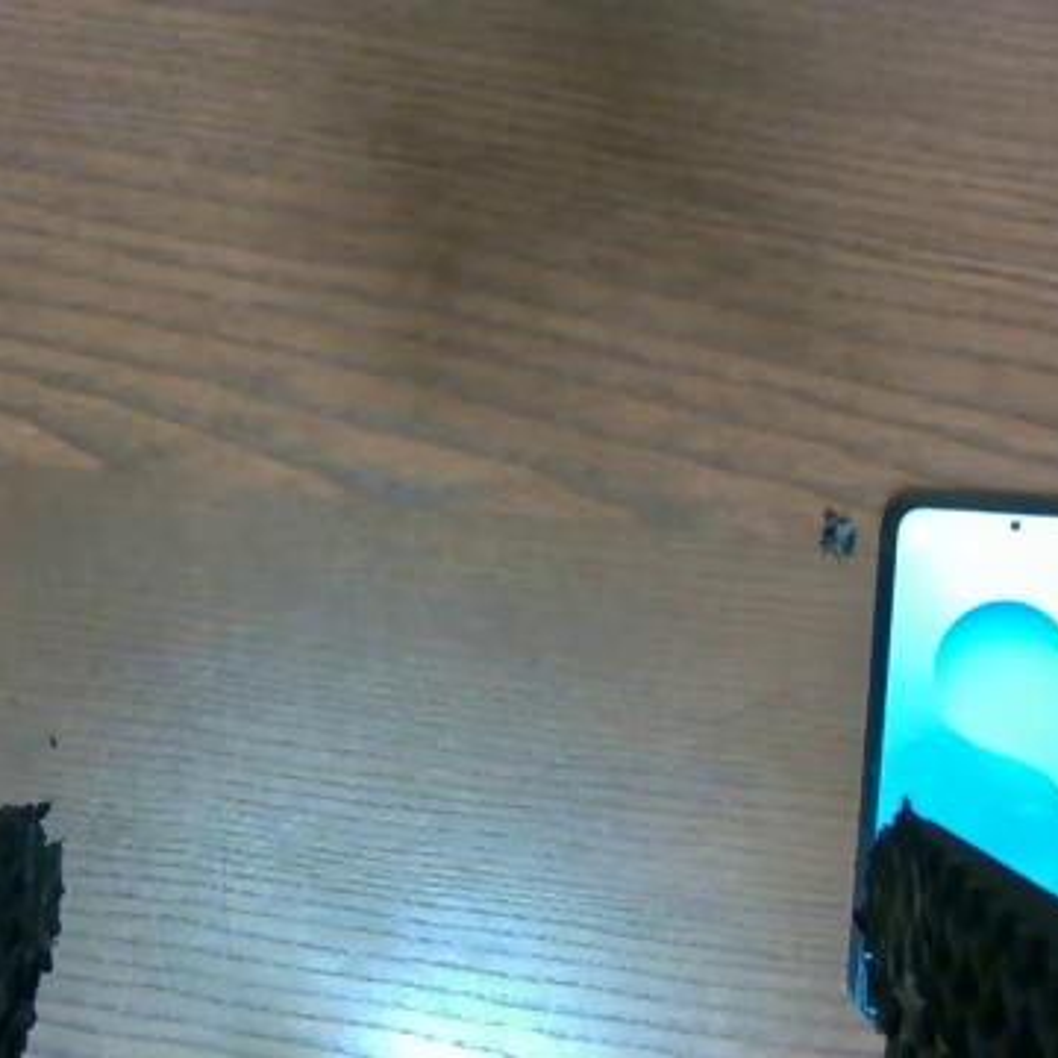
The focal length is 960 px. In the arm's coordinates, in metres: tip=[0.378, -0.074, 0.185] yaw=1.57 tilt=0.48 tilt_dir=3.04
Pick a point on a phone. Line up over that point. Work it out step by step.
Phone: at (1000, 721)
Spot straight below the gripper: (428, 657)
Error right in the image ≈ 0.170 m
Error up in the image ≈ -0.016 m
Image right, in the arm's axes = (cos(yaw), sin(yaw)) = (cos(1.57), sin(1.57)) = (0.001, 1.000)
Image up, in the arm's axes = (-sin(yaw), cos(yaw)) = (-1.000, 0.001)
Move = error right × image right + error up × image up = 0.170 × (0.001, 1.000) + (-0.016) × (-1.000, 0.001) = (0.016, 0.170) m
Goal = tip + move = (0.378, -0.074) + (0.016, 0.170) = (0.394, 0.096) m
Length of the move = √(0.016² + 0.170²) = 0.171 m
Lined up before the move (within 0.02 m)? 0.171 ≥ 0.02, so no
